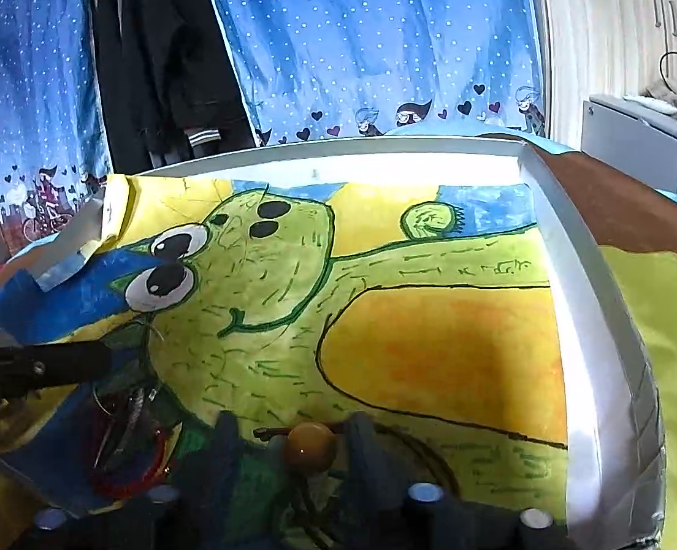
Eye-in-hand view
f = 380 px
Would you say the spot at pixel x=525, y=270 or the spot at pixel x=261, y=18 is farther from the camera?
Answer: the spot at pixel x=261, y=18
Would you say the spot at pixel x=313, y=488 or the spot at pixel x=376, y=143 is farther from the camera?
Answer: the spot at pixel x=376, y=143
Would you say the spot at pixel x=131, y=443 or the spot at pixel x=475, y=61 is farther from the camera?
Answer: the spot at pixel x=475, y=61
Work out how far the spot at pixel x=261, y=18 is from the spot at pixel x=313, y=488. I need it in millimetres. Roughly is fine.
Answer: 845 mm
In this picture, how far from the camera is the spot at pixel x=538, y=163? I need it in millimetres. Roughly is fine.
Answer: 215 mm
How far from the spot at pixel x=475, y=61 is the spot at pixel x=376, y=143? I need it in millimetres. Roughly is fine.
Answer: 548 mm
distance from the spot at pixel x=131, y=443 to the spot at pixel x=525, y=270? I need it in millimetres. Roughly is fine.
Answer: 219 mm
